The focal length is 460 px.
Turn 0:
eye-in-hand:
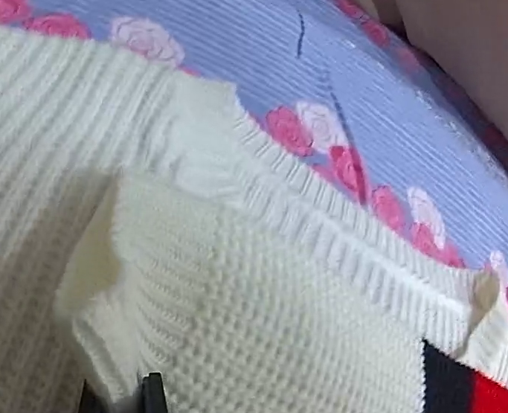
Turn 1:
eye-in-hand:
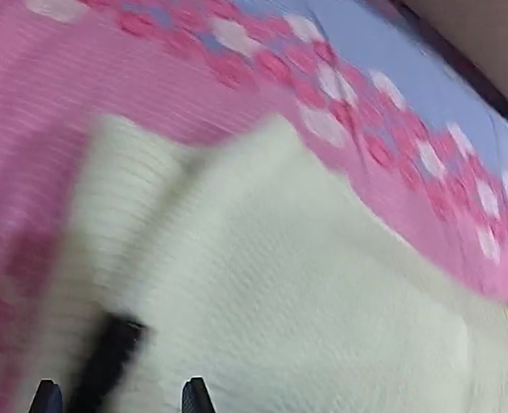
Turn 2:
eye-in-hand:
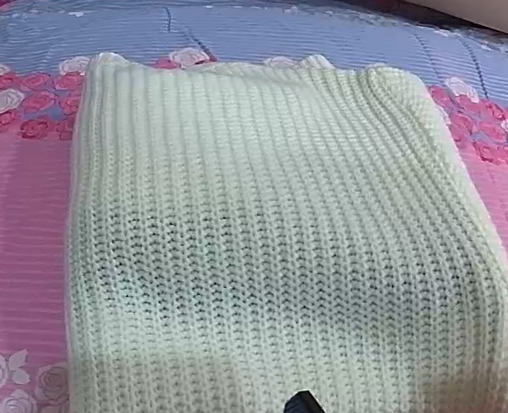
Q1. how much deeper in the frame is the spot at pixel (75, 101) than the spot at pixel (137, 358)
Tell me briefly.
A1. My estimate is 177 mm.

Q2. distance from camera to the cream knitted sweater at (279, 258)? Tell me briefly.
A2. Roughly 205 mm from the viewpoint.

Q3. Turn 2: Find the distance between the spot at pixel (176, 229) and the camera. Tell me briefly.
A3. It's 206 mm away.

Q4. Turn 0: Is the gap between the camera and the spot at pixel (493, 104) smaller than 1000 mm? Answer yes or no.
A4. yes

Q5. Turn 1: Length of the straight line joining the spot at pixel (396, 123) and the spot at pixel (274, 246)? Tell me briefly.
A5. Just about 223 mm.

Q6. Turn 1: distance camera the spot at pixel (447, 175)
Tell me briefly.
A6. 382 mm, roughly.

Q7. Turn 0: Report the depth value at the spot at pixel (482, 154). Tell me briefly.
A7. It's 419 mm away.

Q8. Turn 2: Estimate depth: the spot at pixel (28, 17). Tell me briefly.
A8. 463 mm or so.

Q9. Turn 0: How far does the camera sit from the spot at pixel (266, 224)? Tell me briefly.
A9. The depth is 171 mm.

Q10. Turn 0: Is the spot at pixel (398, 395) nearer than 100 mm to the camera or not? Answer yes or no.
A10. no

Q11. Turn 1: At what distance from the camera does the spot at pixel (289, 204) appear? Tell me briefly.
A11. Around 224 mm.

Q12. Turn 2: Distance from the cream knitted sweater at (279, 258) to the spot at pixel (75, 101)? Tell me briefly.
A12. My estimate is 249 mm.

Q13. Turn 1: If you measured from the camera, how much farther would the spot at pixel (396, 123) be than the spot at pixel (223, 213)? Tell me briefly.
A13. I'd say 178 mm.

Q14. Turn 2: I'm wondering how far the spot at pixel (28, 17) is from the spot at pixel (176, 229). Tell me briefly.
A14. Around 416 mm, point to point.

